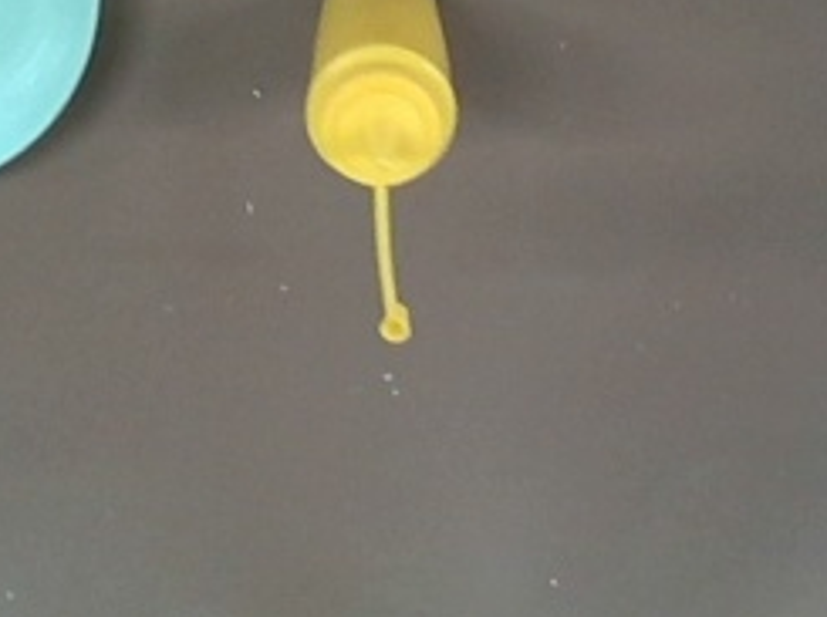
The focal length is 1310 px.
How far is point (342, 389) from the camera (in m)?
0.631
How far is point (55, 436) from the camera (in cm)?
64.1
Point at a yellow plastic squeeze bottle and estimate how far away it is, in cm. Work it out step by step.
Pixel: (383, 112)
Edge pixels: (311, 137), (441, 157)
Span in the image = √((441 − 311)² + (157 − 137)²) = 132 px
Physical span ≈ 4.2 cm
Depth = focal length × physical span / span in the image = 1310 × 4.2 / 132 = 41.7 cm
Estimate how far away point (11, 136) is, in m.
0.547
